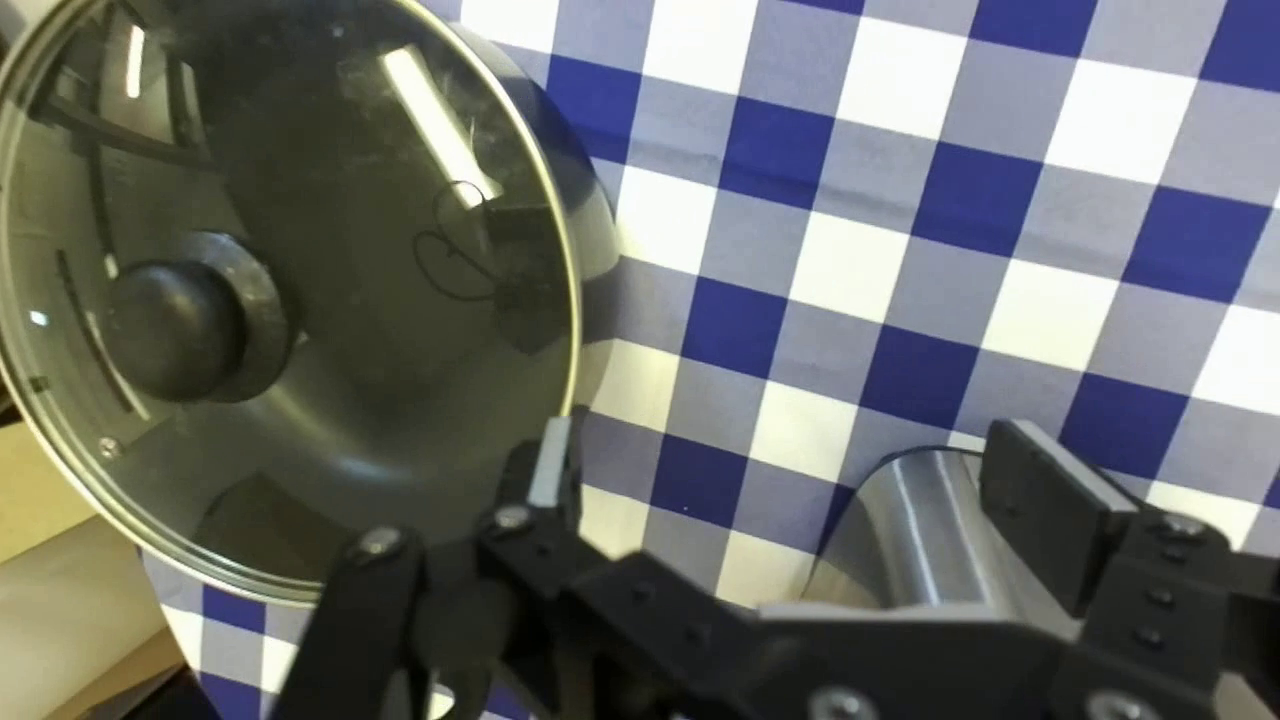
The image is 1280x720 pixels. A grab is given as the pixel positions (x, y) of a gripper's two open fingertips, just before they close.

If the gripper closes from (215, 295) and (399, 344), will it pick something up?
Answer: No

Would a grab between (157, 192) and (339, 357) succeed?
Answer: No

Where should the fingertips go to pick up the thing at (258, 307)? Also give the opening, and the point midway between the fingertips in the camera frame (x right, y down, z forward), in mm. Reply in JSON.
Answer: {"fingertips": [[119, 251], [308, 400]], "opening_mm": 87, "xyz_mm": [-160, -13, 276]}

